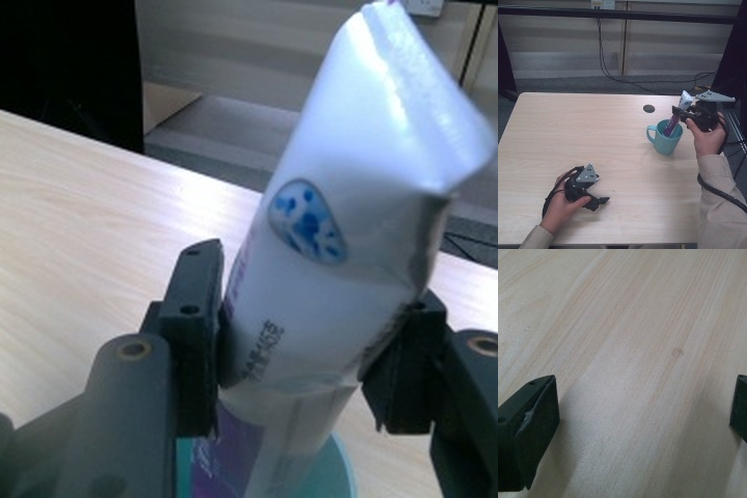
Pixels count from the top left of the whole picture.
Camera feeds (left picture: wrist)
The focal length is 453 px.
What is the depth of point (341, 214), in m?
0.062
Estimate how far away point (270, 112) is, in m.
2.075
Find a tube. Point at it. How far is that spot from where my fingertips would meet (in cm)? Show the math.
Where the fingertips would meet: pixel (277, 274), depth ≈ 11.2 cm
Tube: pixel (343, 281), depth ≈ 6.8 cm
Forward = object depth - fingertip depth = 6.8 - 11.2 = -4.4 cm
Right of the fingertips ≈ 0.6 cm
Down from the fingertips ≈ -0.2 cm
Distance = √(forward² + right² + down²) = √((-4.4)² + 0.6² + (-0.2)²) = 4.4 cm
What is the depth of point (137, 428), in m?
0.055
